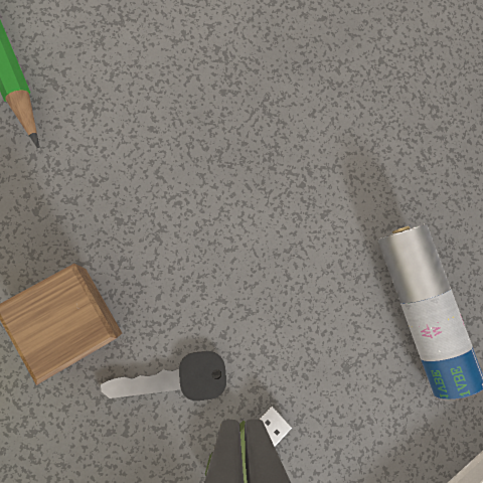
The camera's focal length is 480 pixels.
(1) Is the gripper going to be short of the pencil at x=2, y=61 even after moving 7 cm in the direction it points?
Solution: yes
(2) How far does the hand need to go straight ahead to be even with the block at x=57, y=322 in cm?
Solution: 6.1
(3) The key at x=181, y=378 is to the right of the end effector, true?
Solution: no
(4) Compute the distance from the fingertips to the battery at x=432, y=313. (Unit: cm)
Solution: 12.0
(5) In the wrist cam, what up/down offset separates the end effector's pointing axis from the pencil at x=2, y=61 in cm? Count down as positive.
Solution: -10.0
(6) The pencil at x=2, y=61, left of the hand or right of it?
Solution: left
